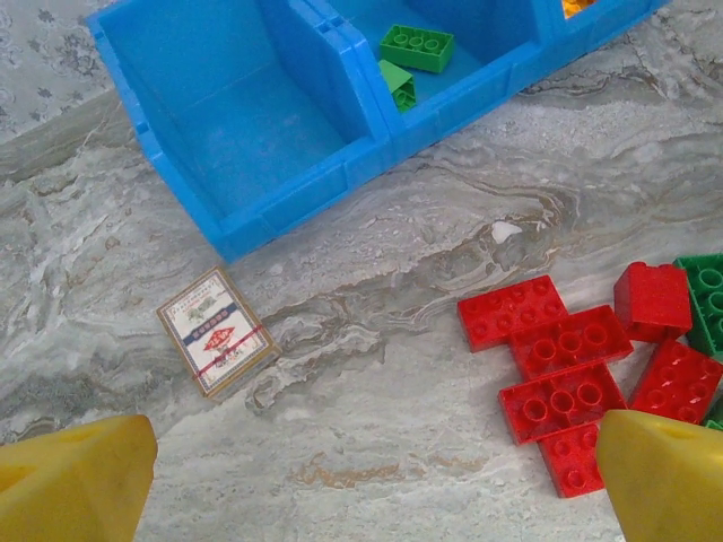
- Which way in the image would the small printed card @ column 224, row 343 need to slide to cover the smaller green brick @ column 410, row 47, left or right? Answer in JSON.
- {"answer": "right"}
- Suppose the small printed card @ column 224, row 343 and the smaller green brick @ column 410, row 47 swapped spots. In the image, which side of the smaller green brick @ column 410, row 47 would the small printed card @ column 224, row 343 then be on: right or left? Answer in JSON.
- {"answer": "right"}
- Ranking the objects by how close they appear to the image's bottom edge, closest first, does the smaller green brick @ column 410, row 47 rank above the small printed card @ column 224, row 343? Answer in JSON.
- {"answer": "no"}
